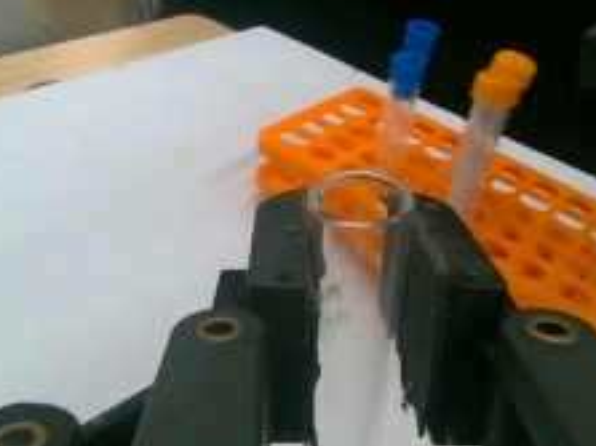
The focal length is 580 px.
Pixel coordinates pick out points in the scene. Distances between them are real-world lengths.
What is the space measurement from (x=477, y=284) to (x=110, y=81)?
456 mm

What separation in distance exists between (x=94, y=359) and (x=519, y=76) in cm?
24.4

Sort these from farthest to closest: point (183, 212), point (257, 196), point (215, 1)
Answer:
point (215, 1) → point (257, 196) → point (183, 212)

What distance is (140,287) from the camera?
1.007 feet

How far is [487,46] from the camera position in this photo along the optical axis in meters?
1.077

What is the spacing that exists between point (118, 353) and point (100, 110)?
0.231m

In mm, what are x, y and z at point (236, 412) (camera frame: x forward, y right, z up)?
(59, -6, -19)

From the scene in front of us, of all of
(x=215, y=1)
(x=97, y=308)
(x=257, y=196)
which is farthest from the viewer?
(x=215, y=1)

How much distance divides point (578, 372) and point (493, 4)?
3.647 feet

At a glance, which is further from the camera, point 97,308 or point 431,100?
point 431,100

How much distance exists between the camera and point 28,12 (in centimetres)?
216.8

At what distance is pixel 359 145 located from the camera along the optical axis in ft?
1.201

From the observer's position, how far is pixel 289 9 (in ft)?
4.610

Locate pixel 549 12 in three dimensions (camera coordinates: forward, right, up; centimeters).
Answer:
(98.3, 42.3, 35.5)

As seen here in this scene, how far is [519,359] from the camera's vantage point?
67mm

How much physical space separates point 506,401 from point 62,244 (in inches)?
11.55

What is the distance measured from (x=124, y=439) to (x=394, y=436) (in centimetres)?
21.7

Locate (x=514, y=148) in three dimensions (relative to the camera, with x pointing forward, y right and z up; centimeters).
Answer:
(49.4, 18.3, 6.3)

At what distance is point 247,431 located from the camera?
5.6cm

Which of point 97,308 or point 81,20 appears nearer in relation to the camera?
point 97,308

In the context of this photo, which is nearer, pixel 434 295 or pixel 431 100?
pixel 434 295

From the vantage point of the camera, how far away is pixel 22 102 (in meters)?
0.429

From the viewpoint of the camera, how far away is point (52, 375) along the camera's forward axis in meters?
0.255
